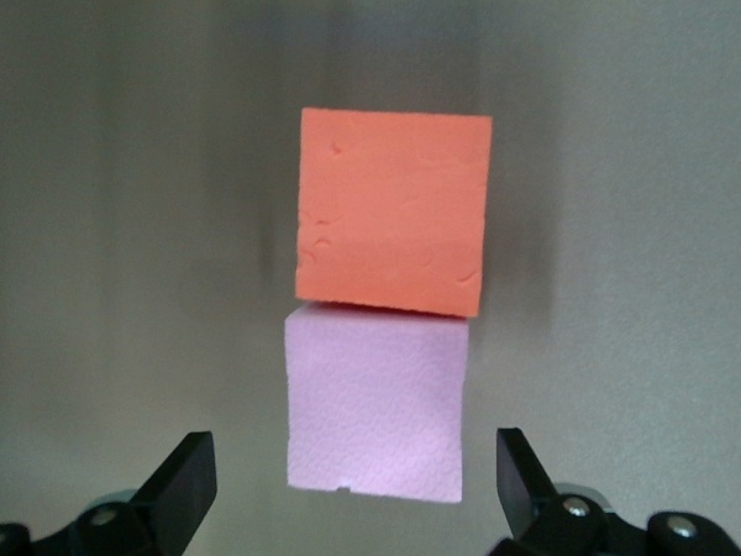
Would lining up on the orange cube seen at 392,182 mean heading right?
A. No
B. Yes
B
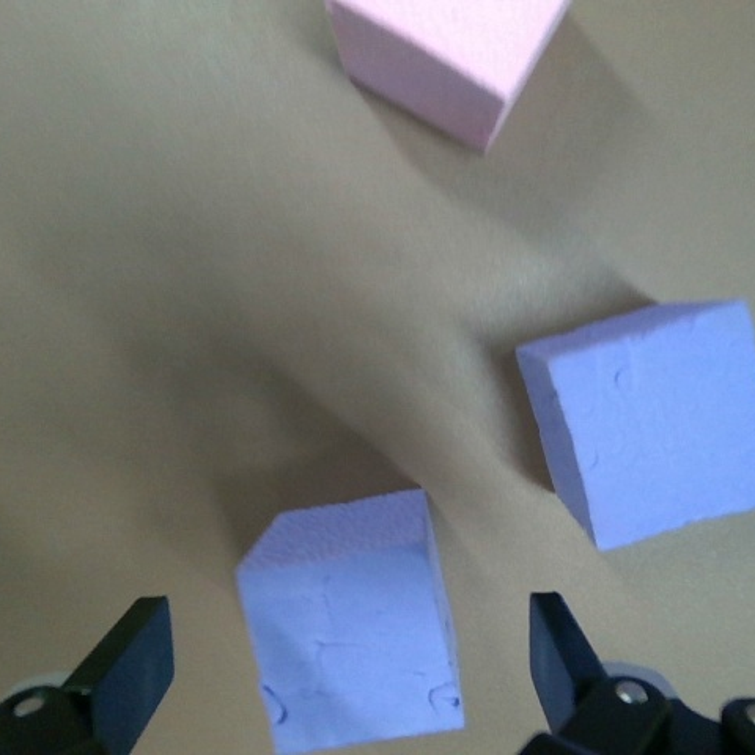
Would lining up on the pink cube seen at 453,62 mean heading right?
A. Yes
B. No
A
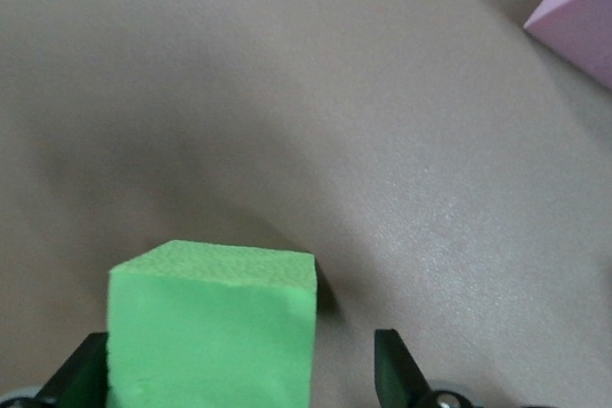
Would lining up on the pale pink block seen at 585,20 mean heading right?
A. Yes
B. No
A
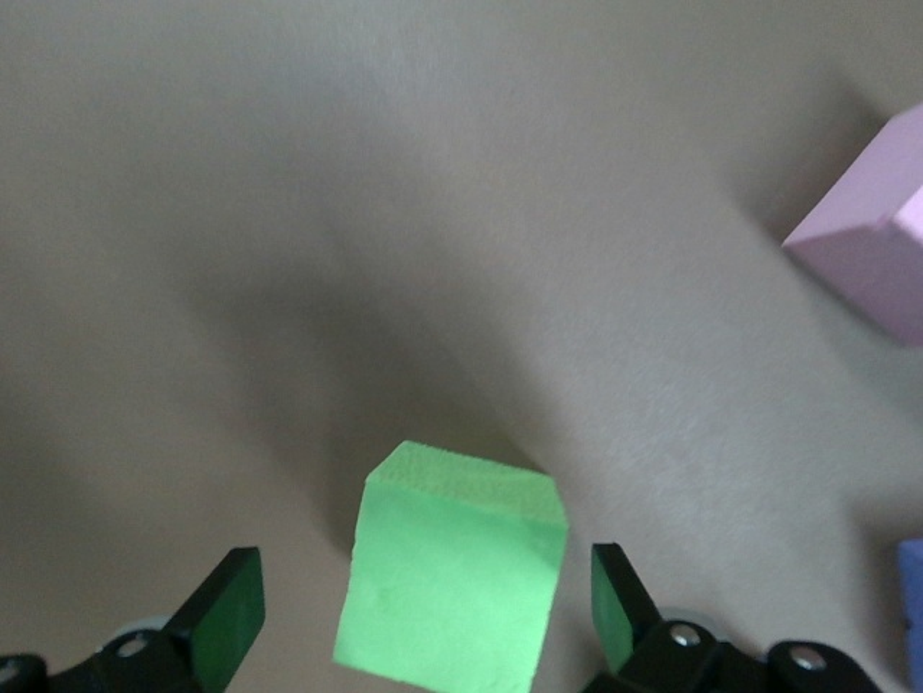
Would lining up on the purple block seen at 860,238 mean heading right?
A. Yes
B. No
A
